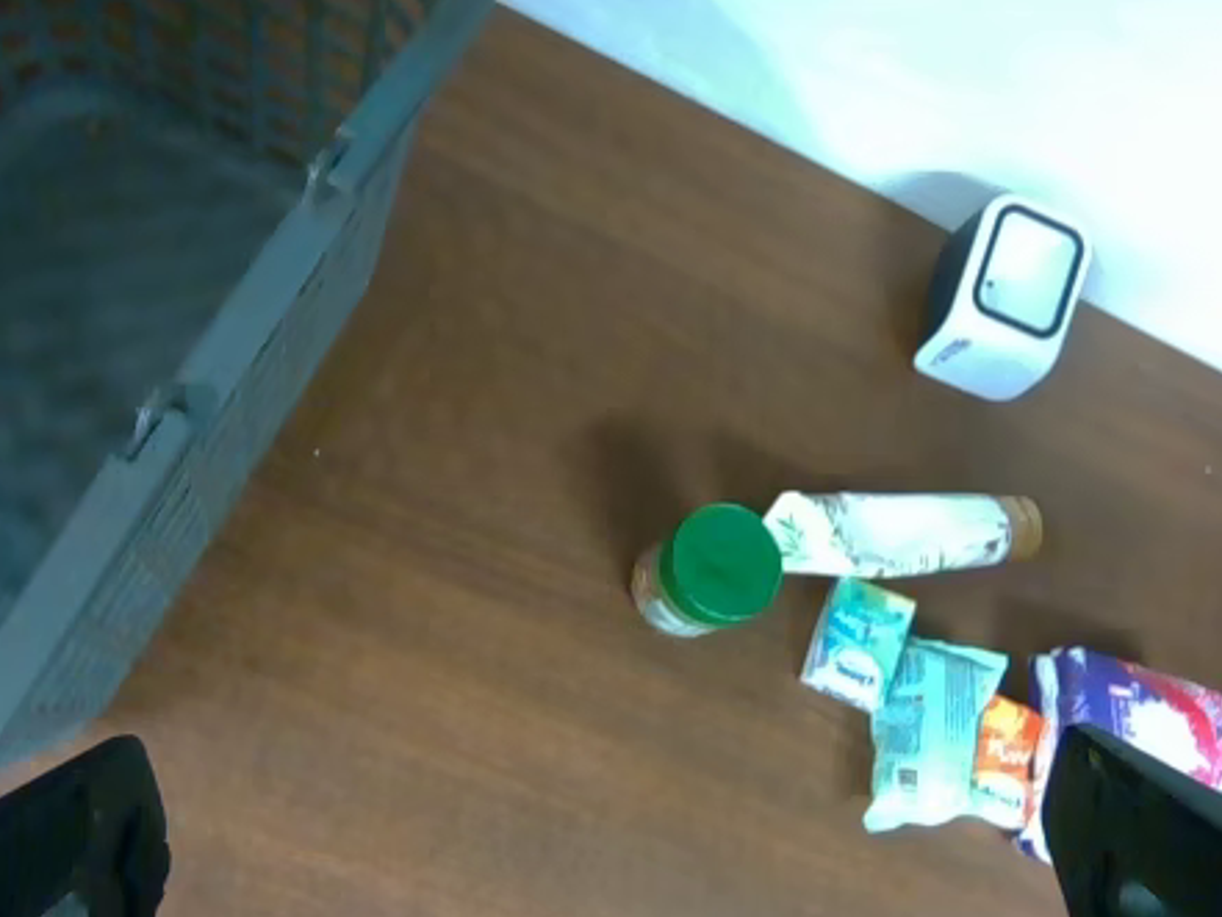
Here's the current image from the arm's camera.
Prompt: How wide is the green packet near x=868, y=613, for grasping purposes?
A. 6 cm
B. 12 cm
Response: A

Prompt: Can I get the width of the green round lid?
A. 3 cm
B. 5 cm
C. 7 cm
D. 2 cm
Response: C

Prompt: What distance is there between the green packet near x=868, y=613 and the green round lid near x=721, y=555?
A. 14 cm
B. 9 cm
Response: A

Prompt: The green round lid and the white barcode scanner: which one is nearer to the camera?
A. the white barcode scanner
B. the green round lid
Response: B

